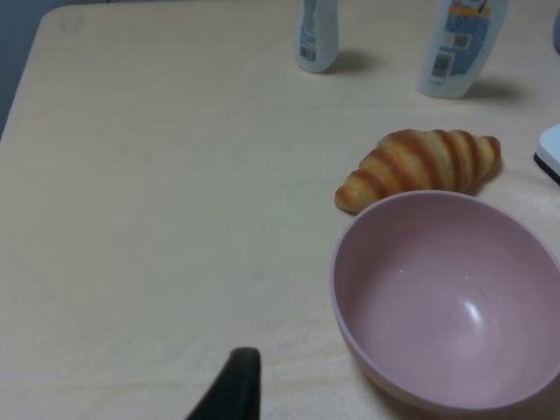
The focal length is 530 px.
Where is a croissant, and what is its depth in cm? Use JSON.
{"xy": [420, 167], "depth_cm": 41.1}
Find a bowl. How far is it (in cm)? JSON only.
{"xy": [451, 302], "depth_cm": 37.1}
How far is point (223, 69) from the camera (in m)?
0.546
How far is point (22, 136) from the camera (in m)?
0.492
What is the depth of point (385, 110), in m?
0.512
